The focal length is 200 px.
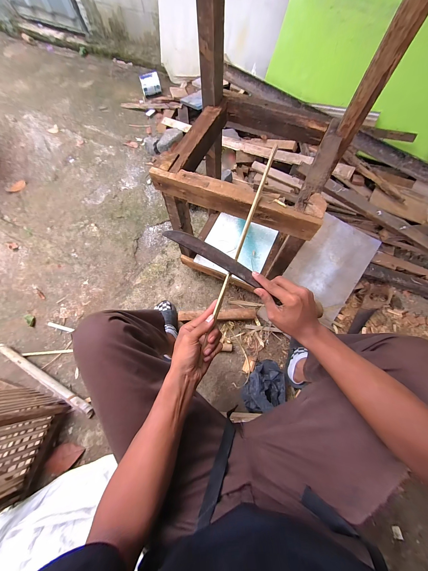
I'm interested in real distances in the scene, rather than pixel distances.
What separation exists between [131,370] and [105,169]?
54.75 inches

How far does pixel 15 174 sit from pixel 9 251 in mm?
643

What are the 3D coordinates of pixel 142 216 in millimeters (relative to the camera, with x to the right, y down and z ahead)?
(-403, -390, 1138)

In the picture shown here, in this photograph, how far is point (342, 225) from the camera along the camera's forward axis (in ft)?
3.107

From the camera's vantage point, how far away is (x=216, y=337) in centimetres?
37.1

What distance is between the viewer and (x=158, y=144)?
4.035 ft

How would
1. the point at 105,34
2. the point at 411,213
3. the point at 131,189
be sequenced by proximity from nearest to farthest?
the point at 411,213, the point at 131,189, the point at 105,34

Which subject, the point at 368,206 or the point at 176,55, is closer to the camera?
the point at 368,206

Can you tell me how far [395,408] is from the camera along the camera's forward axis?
287mm

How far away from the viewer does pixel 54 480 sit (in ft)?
2.340

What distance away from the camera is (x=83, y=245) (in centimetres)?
109.3

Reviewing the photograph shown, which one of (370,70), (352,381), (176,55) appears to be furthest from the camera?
(176,55)

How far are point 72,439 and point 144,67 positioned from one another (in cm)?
253.0

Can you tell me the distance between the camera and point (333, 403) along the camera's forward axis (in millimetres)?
392

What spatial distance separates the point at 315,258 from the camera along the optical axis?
92.9 centimetres

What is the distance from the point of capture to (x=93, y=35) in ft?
5.770

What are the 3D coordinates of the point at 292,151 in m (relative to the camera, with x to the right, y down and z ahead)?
(0.407, -0.695, 1.046)

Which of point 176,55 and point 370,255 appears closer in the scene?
point 370,255

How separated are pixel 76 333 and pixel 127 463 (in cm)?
23.1

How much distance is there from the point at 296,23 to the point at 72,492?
2.178 meters

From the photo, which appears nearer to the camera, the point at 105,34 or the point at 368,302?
the point at 368,302

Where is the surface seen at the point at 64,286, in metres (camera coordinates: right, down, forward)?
(-0.749, 0.007, 1.006)

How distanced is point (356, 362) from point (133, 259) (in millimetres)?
1003
